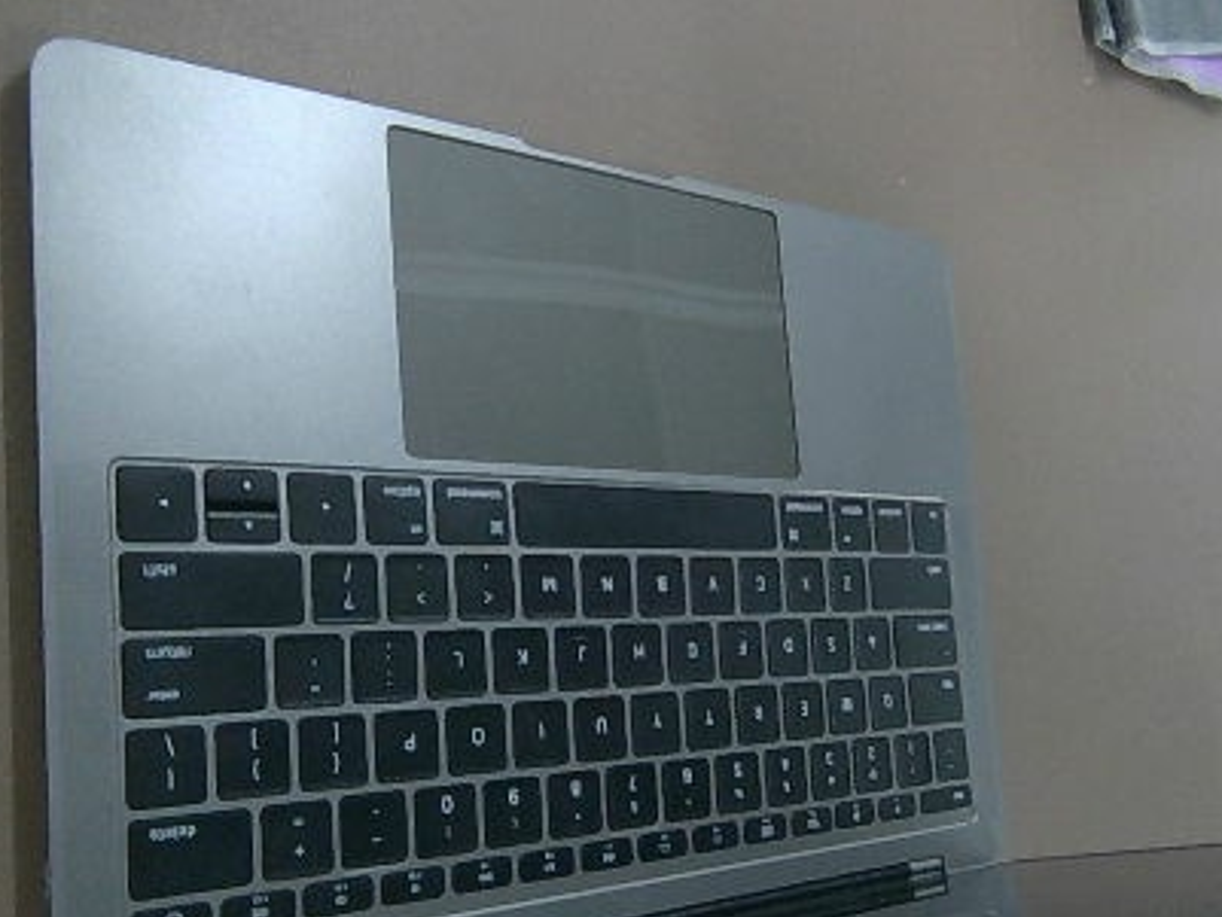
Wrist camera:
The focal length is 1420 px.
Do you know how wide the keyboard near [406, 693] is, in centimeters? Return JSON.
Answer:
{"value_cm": 10.4}
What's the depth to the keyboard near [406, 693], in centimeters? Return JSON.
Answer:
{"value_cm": 33.7}
